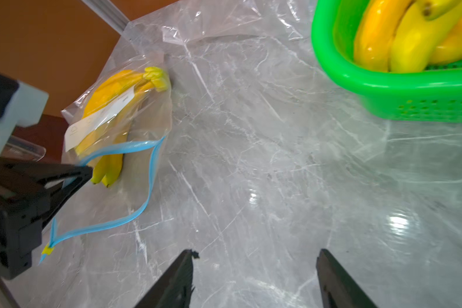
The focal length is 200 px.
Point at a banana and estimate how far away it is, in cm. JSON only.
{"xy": [386, 7], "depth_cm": 17.2}
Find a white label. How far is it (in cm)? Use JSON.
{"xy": [78, 131], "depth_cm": 33.7}
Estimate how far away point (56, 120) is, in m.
0.42
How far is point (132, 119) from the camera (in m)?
0.37
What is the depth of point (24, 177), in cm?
16.6
